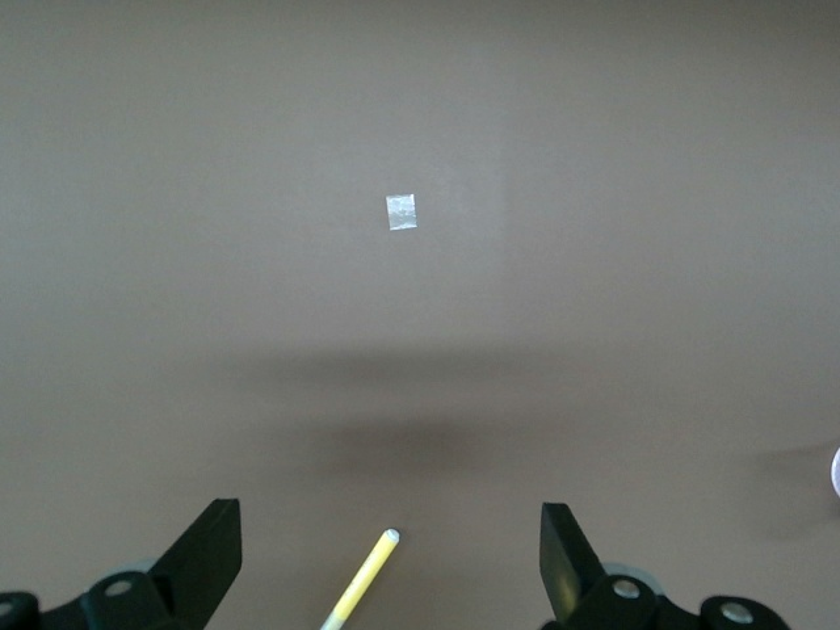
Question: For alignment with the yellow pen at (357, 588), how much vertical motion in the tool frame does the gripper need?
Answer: 217 millimeters down

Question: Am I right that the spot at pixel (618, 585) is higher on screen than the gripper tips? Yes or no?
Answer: no

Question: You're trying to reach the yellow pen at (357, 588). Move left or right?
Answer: left

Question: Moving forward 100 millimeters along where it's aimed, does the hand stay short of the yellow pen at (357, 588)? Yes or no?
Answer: yes

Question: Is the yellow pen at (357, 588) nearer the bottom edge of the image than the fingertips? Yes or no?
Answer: yes

